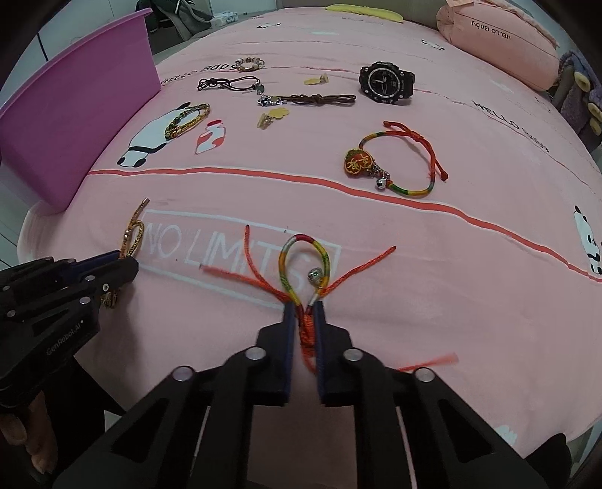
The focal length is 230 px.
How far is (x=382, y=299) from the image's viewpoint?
4.56 inches

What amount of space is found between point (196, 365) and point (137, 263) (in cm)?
8.5

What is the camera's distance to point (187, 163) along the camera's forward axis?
6.68 inches

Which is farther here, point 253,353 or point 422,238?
point 422,238

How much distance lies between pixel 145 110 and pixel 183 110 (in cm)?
11.4

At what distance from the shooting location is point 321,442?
8.8 centimetres

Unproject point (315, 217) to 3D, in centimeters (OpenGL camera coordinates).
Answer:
(0.8, 2.4, -13.8)

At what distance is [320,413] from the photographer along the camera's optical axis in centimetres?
9.5

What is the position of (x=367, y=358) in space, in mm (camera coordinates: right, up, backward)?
(24, -37, -76)

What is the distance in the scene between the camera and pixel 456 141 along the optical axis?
17.5cm

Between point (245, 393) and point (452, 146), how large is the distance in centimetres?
24.4

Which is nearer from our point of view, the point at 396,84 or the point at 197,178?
the point at 197,178

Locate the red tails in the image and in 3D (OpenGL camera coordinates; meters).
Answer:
[361, 267], at (0.032, -0.006, -0.124)

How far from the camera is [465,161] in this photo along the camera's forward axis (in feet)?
0.527

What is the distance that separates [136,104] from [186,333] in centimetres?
38.0

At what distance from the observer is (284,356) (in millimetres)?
80

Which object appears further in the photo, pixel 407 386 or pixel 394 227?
pixel 394 227

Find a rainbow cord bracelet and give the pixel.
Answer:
[303, 260]

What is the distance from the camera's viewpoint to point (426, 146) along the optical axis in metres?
0.147
